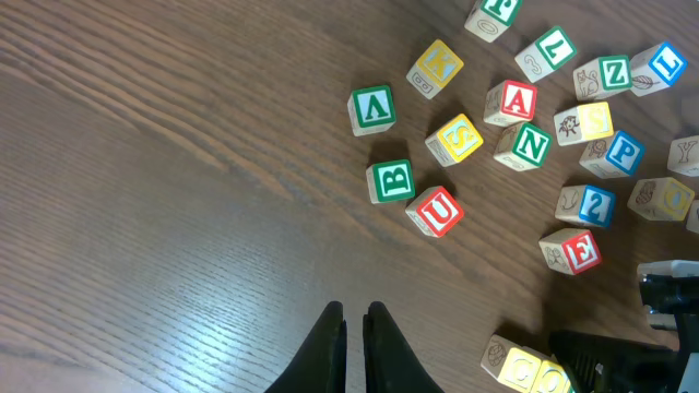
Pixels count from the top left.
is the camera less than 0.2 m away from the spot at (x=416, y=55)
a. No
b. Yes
a
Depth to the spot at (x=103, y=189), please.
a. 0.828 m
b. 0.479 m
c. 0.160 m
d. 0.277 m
d
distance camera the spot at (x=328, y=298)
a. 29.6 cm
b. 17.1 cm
a
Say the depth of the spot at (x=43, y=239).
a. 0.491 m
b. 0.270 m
b
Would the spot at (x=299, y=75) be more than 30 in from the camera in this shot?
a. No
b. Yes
a
